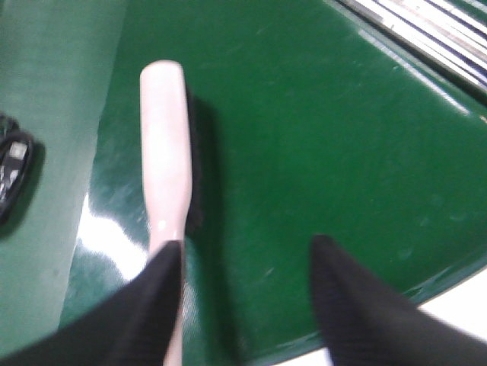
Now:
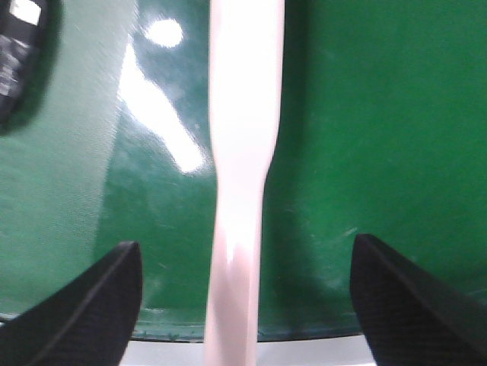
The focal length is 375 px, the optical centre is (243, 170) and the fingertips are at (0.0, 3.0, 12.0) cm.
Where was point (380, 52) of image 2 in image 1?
[265, 144]
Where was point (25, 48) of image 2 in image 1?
[14, 174]
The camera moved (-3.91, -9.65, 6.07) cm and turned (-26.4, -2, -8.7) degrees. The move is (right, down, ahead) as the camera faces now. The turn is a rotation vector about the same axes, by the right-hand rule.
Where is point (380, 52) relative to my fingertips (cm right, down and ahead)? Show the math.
Match in image 1: (265, 144)
Lens distortion: small
Corrected for the turn = (265, 144) rotated by (26.4, 2, 8.7) degrees = (302, -44)
Shift in y = -44 − 52 = -96 px
Pixels from centre = -44 − 170 = -214 px
Depth = (focal length × move down − pixels from centre × move ahead) / shift = (375 × (-9.65) − (-214) × 6.07) / (-96) = (-3618.75 − (-1298.98)) / (-96) = -2319.77 / (-96) = 24.2 cm
Right of the camera ≈ 8.7 cm
Down from the camera ≈ -7.5 cm
Offset = (right, down, depth) − fingertips = (8.7, -7.5, 24.2) − (0.0, 3.0, 12.0) = (8.7, -10.5, 12.2) cm
Would the fingertips close on that exact spot? no
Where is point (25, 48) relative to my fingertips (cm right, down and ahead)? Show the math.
Match in image 1: (14, 174)
Lens distortion: small
Corrected for the turn = (14, 174) rotated by (26.4, 2, 8.7) degrees = (19, -49)
Shift in y = -49 − 48 = -97 px
Pixels from centre = -49 − 170 = -219 px
Depth = (focal length × move down − pixels from centre × move ahead) / shift = (375 × (-9.65) − (-219) × 6.07) / (-97) = (-3618.75 − (-1329.33)) / (-97) = -2289.42 / (-97) = 23.6 cm
Right of the camera = (x − centre x) × depth / focal length = (25 − 243) × 23.6 / 375 = -13.7 cm
Down from the camera = (y − centre y) × depth / focal length = (48 − 170) × 23.6 / 375 = -7.7 cm
Offset = (right, down, depth) − fingertips = (-13.7, -7.7, 23.6) − (0.0, 3.0, 12.0) = (-13.7, -10.7, 11.6) cm
Would the fingertips close on that exact spot? no
